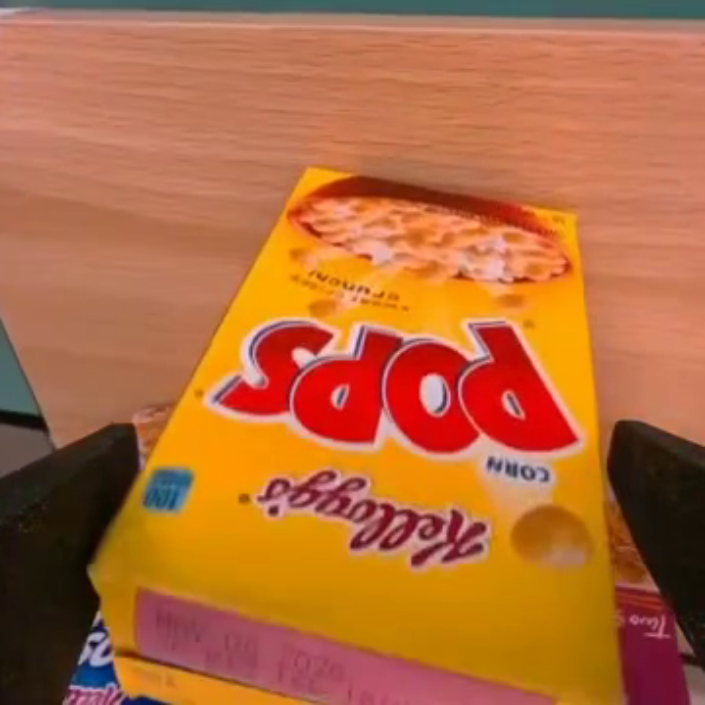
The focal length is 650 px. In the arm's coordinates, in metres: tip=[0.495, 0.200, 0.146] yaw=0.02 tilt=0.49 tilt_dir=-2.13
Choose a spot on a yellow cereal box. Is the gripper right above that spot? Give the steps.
Yellow cereal box: pixel (353, 559)
Where the gripper would land: (439, 295)
Gap right in the image ≈ -0.001 m
Gap up in the image ≈ 0.009 m, ignoring height (the point only appears below the landing spot because of the viewpoint)
Image right, in the arm's axes = (cos(yaw), sin(yaw)) = (cos(0.02), sin(0.02)) = (1.000, 0.020)
Image up, in the arm's axes = (-sin(yaw), cos(yaw)) = (-0.020, 1.000)
Move = gap right × image right + gap up × image up = -0.001 × (1.000, 0.020) + 0.009 × (-0.020, 1.000) = (-0.001, 0.009) m
New position = tip + move = (0.495, 0.200) + (-0.001, 0.009) = (0.494, 0.209) m
Length of the move = √((-0.001)² + 0.009²) = 0.009 m
Lined up (within 0.02 m)? 0.009 < 0.02, so yes
